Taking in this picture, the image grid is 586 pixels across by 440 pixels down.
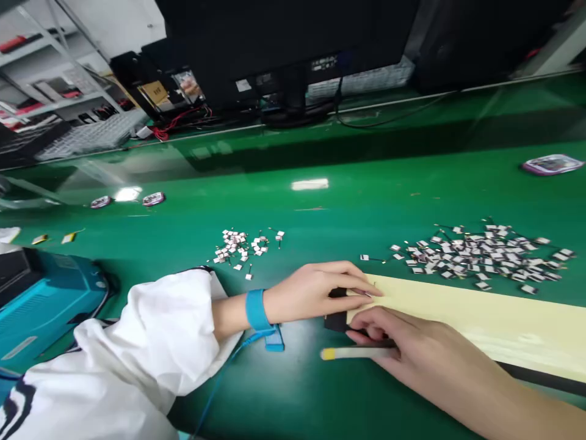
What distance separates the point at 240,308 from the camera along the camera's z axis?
0.19 meters

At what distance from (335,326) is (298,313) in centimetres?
5.8

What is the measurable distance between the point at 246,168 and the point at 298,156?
0.20m

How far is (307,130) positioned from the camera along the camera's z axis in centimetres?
55.3

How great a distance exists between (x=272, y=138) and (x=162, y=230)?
1.578 ft

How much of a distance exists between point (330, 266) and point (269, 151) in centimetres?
58.4

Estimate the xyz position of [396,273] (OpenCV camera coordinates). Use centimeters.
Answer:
(11.7, 8.3, 24.7)

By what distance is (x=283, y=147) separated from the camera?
632 millimetres

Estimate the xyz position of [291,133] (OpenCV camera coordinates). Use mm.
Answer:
(-10, -335, 570)

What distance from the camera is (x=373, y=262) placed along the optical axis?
0.844 feet

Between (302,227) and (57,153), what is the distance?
3.365 ft

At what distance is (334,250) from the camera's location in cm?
27.1

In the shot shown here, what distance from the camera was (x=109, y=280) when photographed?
25.6cm

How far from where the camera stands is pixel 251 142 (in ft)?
2.00

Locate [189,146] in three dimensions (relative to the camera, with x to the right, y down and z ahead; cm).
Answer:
(-37.6, -35.6, 63.6)

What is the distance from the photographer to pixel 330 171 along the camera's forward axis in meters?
0.70

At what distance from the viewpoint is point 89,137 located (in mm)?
603
